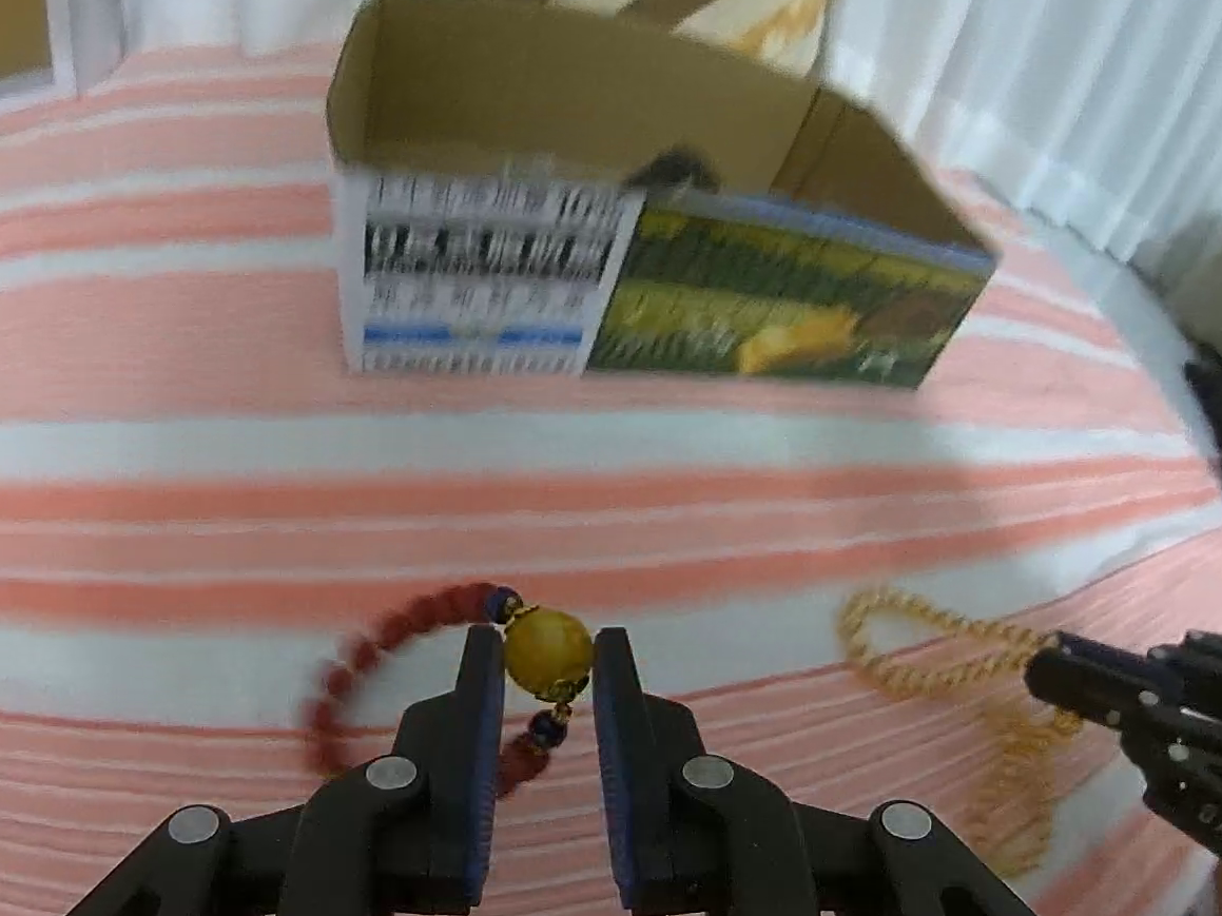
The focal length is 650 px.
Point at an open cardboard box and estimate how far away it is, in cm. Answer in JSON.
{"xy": [655, 249], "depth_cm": 19.6}
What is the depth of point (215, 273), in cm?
24.2
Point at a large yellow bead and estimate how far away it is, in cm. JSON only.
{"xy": [546, 651], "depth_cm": 11.2}
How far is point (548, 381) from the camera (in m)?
0.23
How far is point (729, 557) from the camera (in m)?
0.21
